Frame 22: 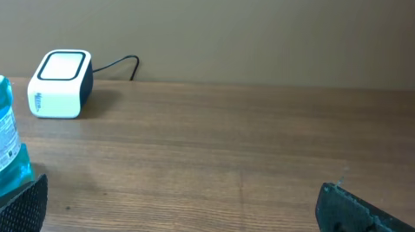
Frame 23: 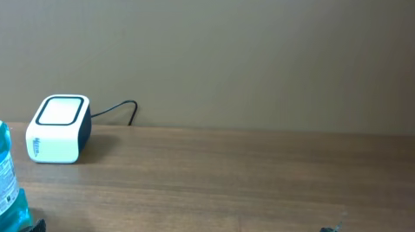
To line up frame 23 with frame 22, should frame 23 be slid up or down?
up
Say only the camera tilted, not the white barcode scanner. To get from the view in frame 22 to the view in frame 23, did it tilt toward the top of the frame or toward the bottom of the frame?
toward the top of the frame
